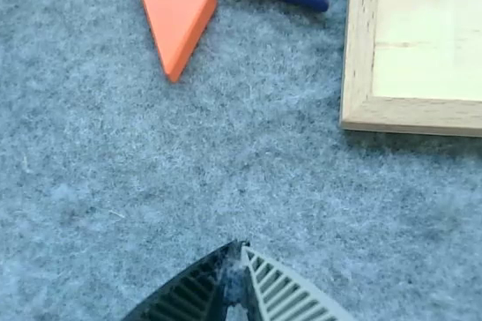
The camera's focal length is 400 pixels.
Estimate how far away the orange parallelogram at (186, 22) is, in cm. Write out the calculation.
True size: about 2.2 cm
Edges: (152, 33), (211, 15)
Size in pixels = sqrt((211 - 152)^2 + (33 - 15)^2) = 62 px
Depth = focal length * true size / size in pixels = 400 * 2.2 / 62 = 14.2 cm
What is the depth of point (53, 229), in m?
0.14
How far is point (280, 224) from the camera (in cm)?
13.5
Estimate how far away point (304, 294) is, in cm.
9.9
